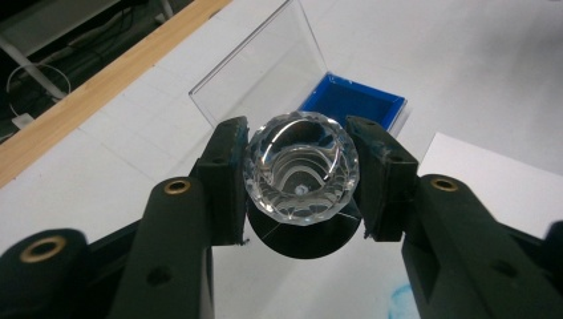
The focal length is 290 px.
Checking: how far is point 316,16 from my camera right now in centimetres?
39.2 centimetres or so.
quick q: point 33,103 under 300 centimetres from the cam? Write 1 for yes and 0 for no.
1
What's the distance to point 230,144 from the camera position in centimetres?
It's 9.1 centimetres away.
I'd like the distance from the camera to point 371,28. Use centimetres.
Around 36.2 centimetres.
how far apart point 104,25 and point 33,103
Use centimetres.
I'd say 65.2 centimetres.
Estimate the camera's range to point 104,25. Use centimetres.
Approximately 174.0 centimetres.
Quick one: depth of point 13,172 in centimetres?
Looks like 31.3 centimetres.
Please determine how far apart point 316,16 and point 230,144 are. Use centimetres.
That's roughly 36.1 centimetres.
